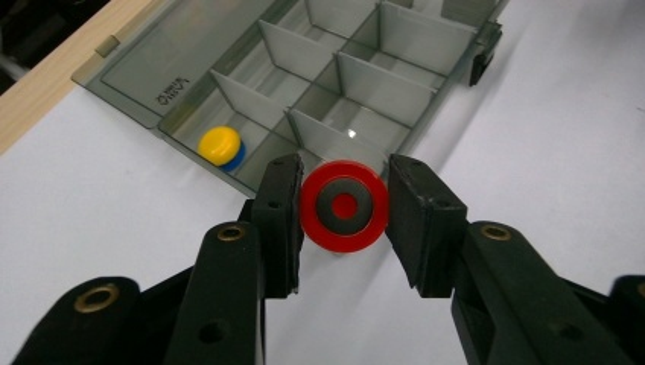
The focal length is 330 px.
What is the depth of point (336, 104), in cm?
23.0
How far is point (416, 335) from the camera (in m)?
0.166
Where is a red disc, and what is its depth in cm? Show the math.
Pixel: (346, 244)
Edges: (343, 160), (343, 251)
Apparent span = 251 − 160 = 91 px
Real span ≈ 2.6 cm
Distance from the camera = focal length × real span / apparent span = 330 × 2.6 / 91 = 9.4 cm
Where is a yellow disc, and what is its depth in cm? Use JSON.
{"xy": [221, 142], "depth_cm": 21.3}
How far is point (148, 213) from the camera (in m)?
0.219
